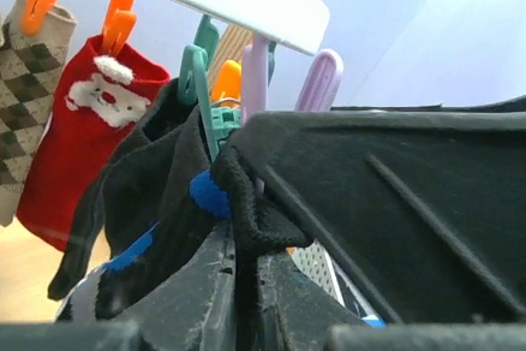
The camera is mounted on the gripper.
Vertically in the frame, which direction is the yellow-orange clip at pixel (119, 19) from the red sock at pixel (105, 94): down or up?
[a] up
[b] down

a

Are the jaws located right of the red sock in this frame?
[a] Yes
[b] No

a

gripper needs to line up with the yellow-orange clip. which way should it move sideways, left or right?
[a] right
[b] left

b

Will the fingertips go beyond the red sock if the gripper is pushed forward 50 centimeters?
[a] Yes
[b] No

a

